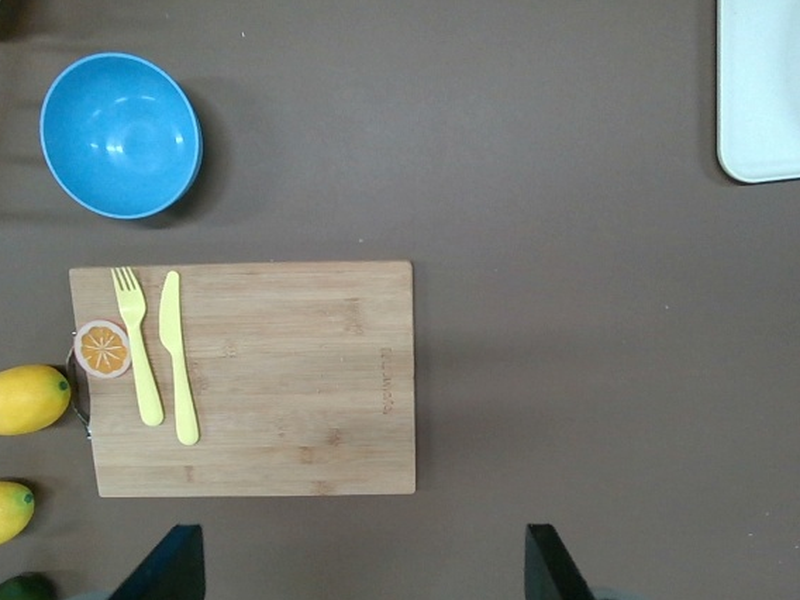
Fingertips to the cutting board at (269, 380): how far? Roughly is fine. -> Distance is 39 cm.
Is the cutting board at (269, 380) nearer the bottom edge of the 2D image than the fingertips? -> No.
